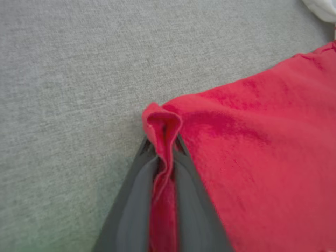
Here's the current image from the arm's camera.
How far is it from pixel (308, 199) over to the red cloth @ (267, 139)? approximately 4.2 cm
depth of pixel (228, 70) relative to pixel (308, 199), how much more approximately 2.4 cm
Quick one: pixel (278, 69) or the red cloth @ (267, 139), which is farther out from the camera? pixel (278, 69)
Tell me how far into the scene pixel (301, 113) sits, measured from the camera. approximately 12.6 cm
How far off is pixel (247, 181) from whoever took this picture? approximately 9.7 cm
Please tell me the depth of pixel (261, 121) as seen from the camera. approximately 11.0 cm
How far away from the viewer does pixel (296, 102) sit? approximately 12.7 cm
